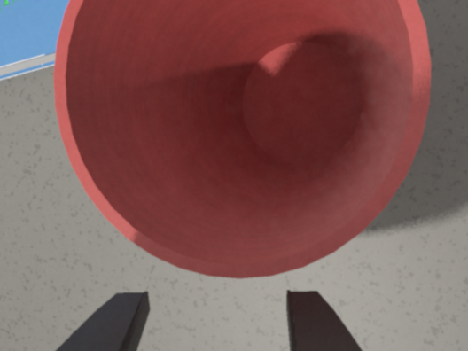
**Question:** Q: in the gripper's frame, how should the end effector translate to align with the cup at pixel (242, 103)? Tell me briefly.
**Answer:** I'd say 0.2 in right and 1.1 in up.

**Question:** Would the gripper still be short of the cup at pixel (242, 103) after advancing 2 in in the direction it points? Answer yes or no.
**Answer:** Yes.

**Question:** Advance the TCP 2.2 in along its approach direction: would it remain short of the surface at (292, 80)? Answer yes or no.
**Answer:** Yes.

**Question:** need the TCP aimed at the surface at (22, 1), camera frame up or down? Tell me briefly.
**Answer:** Should be up.

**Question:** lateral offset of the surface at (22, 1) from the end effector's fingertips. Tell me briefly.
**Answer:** 3.5 in left to line up with the surface at (22, 1).

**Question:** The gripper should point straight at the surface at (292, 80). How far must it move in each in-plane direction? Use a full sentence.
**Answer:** Move 1.0 in right and 1.5 in up to align with the surface at (292, 80).

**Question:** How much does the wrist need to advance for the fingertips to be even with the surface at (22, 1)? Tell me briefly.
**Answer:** Close to 4.5 in.

